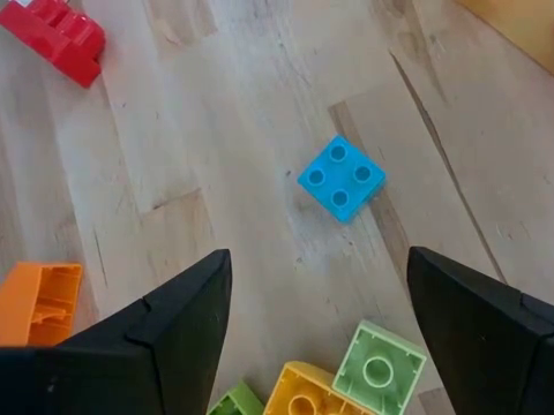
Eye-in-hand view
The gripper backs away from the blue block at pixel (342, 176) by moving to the left.
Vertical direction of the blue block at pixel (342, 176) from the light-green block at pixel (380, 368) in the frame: up
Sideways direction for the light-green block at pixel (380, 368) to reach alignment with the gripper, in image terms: left.
